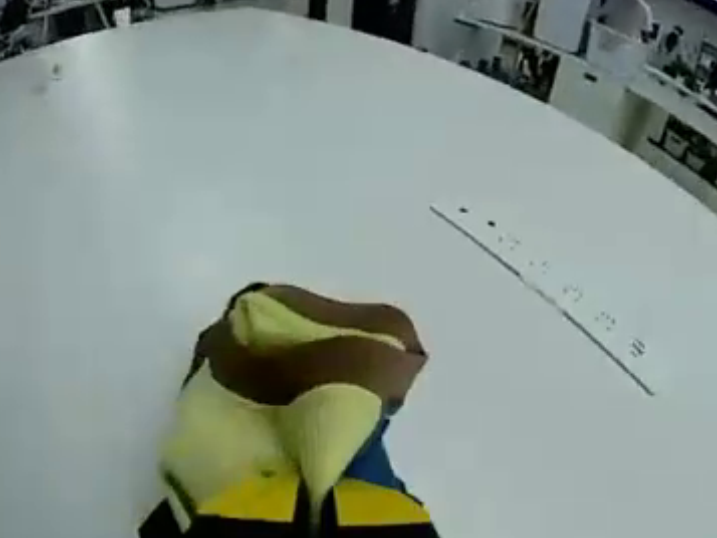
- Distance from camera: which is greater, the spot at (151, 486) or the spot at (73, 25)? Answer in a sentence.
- Checking the spot at (151, 486) against the spot at (73, 25), the farther from the camera turns out to be the spot at (73, 25).
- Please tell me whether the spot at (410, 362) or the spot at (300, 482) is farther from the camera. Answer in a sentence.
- Ranking the spot at (410, 362) and the spot at (300, 482) by depth, the farther comes out as the spot at (410, 362).
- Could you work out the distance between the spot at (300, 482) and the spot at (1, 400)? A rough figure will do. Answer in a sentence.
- The distance of the spot at (300, 482) from the spot at (1, 400) is about 0.26 metres.
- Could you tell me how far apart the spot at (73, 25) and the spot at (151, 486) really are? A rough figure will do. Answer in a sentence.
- The real-world distance between the spot at (73, 25) and the spot at (151, 486) is approximately 5.61 metres.
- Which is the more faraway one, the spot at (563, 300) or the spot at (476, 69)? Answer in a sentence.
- Comparing the spot at (563, 300) with the spot at (476, 69), the object at greater depth is the spot at (476, 69).
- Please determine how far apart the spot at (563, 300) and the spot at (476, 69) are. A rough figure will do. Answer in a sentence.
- A straight line from the spot at (563, 300) to the spot at (476, 69) would be 2.55 metres long.
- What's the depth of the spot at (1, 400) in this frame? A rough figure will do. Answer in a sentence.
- The spot at (1, 400) has a depth from the camera of 0.21 metres.
